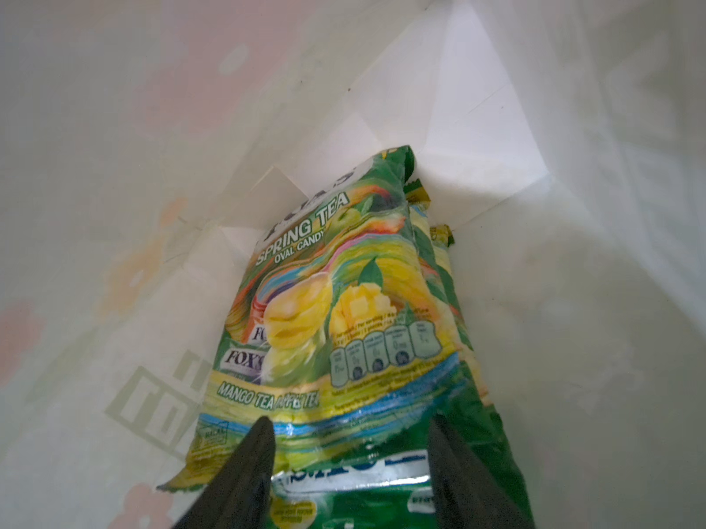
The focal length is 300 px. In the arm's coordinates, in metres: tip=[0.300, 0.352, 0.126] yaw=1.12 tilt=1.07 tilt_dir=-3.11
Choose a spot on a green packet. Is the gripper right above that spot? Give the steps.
Green packet: at (347, 311)
Spot straight below the gripper: (376, 428)
Error right in the picture ≈ -0.014 m
Error up in the picture ≈ 0.042 m
Picture right, in the arm's axes = (cos(yaw), sin(yaw)) = (cos(1.12), sin(1.12)) = (0.436, 0.900)
Picture up, in the arm's axes = (-sin(yaw), cos(yaw)) = (-0.900, 0.436)
Move = error right × picture right + error up × picture up = -0.014 × (0.436, 0.900) + 0.042 × (-0.900, 0.436) = (-0.044, 0.006) m
New position = tip + move = (0.300, 0.352) + (-0.044, 0.006) = (0.256, 0.358) m
Distance to move = √((-0.044)² + 0.006²) = 0.044 m
Lined up (within 0.02 m)? 0.044 ≥ 0.02, so no
